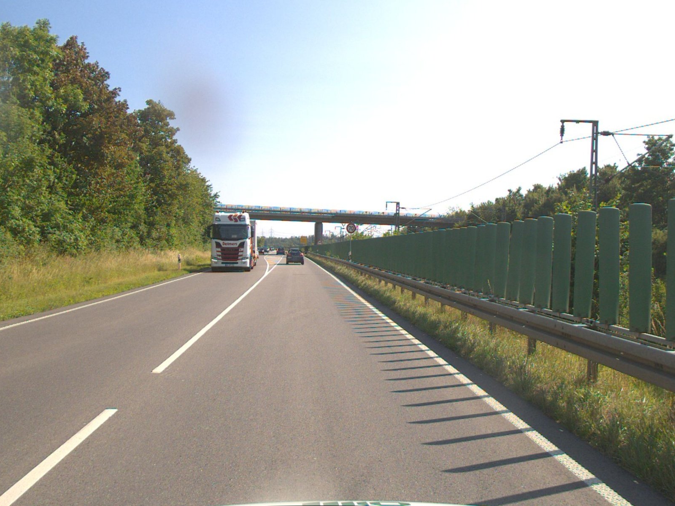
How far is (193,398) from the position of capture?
6.93m

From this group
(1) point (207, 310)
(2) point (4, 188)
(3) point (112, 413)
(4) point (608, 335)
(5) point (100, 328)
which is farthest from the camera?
(2) point (4, 188)

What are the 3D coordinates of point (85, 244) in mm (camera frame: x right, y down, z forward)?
(-12023, -379, 32236)

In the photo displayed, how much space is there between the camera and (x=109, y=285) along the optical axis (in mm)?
26120

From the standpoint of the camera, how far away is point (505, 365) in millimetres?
8648

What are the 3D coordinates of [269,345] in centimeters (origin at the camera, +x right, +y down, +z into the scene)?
(-107, 138, 1063)

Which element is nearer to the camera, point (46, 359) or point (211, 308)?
point (46, 359)

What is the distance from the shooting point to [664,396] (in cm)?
668

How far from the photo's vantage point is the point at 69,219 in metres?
30.0

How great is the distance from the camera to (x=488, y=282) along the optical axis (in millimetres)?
11991

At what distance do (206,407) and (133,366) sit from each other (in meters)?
2.61

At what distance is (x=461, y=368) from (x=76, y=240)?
26.7m

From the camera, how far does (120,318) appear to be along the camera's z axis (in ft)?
48.0

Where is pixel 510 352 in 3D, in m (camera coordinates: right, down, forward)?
(2.30, 1.26, 9.14)

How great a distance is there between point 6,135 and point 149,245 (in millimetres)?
26784

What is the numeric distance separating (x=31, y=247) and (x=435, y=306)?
18.4 metres

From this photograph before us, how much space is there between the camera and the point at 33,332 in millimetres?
12083

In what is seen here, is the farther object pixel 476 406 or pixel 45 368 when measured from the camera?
pixel 45 368

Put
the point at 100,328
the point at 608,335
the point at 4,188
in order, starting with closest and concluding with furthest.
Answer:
the point at 608,335, the point at 100,328, the point at 4,188

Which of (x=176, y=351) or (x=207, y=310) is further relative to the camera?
(x=207, y=310)

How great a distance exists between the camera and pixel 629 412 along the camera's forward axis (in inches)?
242

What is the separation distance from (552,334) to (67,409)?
5.40 metres

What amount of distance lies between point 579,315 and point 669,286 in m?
2.03
